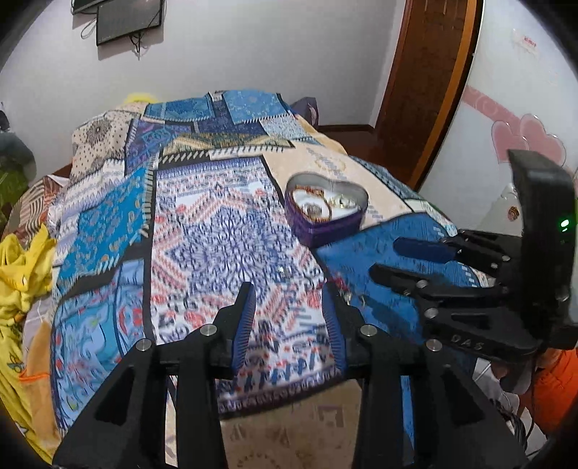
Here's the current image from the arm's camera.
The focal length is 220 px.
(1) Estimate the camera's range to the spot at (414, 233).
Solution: Around 10 in.
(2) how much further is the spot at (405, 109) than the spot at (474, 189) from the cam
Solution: Around 29 in.
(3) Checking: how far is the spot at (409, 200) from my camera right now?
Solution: Around 12 in.
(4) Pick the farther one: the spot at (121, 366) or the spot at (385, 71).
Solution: The spot at (385, 71).
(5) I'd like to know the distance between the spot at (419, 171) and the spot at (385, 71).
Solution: Around 50 in.
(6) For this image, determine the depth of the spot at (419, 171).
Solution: Around 43 in.
